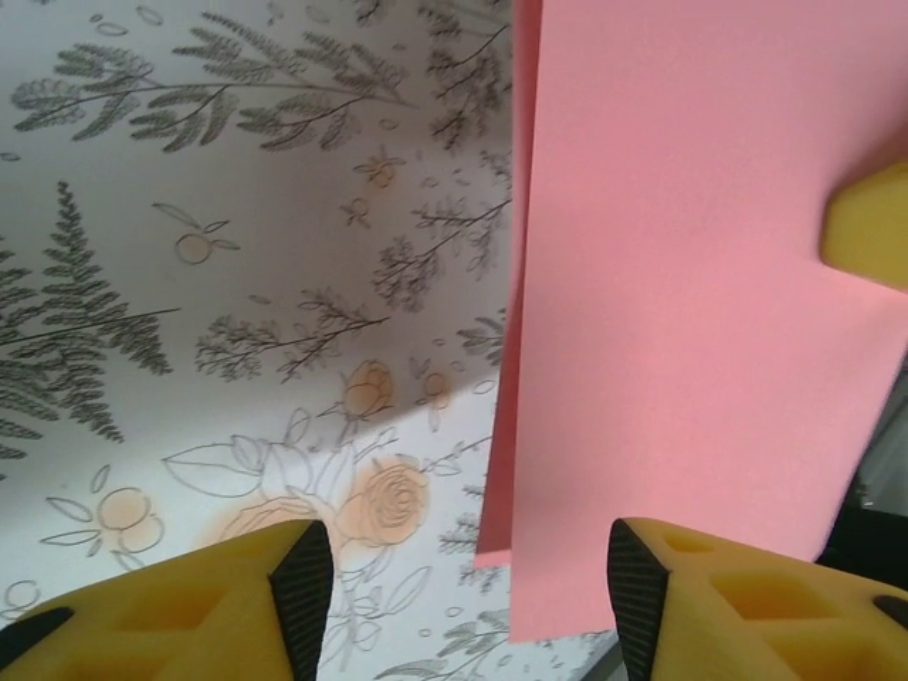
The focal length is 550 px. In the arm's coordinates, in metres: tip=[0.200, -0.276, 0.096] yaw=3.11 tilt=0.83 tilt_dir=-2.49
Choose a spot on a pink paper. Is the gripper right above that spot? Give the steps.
Pink paper: pixel (707, 369)
Spot straight below the gripper: (278, 471)
Error right in the picture: about 0.052 m
Error up in the picture: about 0.028 m
Picture right, in the arm's axes = (cos(yaw), sin(yaw)) = (cos(3.11), sin(3.11)) = (-1.000, 0.032)
Picture up, in the arm's axes = (-sin(yaw), cos(yaw)) = (-0.032, -1.000)
Move = error right * picture right + error up * picture up = 0.052 * (-1.000, 0.032) + 0.028 * (-0.032, -1.000) = (-0.053, -0.026) m
Target = tip + move = (0.200, -0.276) + (-0.053, -0.026) = (0.147, -0.302) m
Distance to move = sqrt((-0.053)^2 + (-0.026)^2) = 0.059 m
Lined up (within 0.02 m)? 0.059 >= 0.02, so no
